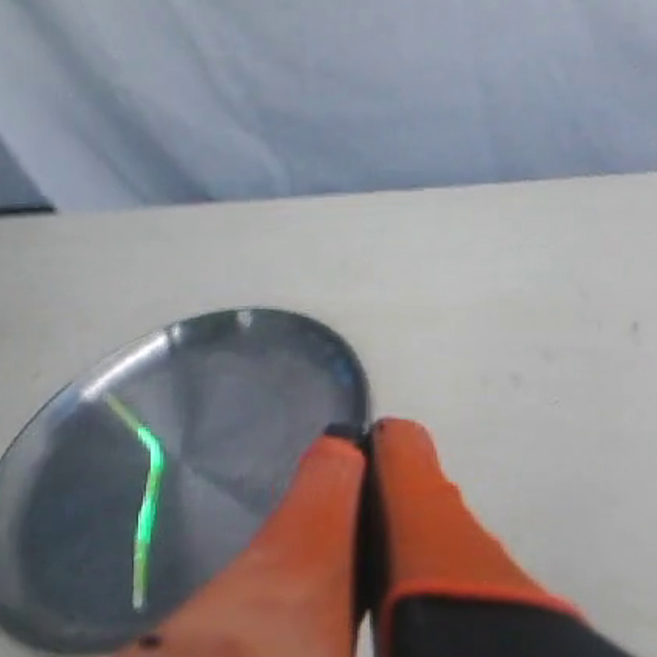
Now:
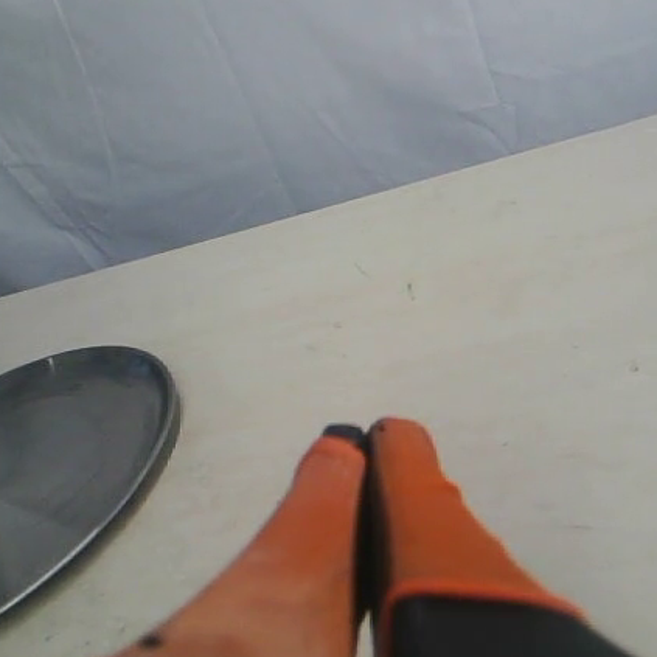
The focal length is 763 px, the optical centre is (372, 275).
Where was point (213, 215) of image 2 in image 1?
[404, 148]
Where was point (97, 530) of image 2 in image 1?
hidden
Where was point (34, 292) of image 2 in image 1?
[220, 207]
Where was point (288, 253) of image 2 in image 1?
[492, 236]
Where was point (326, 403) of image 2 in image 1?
[536, 463]
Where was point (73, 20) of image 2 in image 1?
out of view
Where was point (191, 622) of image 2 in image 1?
on the gripper
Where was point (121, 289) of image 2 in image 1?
[309, 231]
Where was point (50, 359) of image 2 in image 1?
[244, 313]
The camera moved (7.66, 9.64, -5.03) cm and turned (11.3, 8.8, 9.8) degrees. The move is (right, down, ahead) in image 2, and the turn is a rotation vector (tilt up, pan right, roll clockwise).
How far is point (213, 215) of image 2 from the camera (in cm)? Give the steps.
In image 1: (404, 148)
Lens distortion: small
Corrected for the turn = (404, 148) rotated by (-11.3, -8.8, -9.8) degrees = (278, 305)
Shift in y = 305 − 215 = 90 px
Pixels from centre = 305 − 275 = 30 px
Depth = (focal length × move down − pixels from centre × move ahead) / shift = (763 × 9.64 − 30 × (-5.03)) / 90 = (7355.32 − (-150.9)) / 90 = 7506.22 / 90 = 83.4 cm
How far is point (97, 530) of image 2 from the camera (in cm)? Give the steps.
In image 1: hidden, so can't triangulate
Depth ≈ 41.0 cm
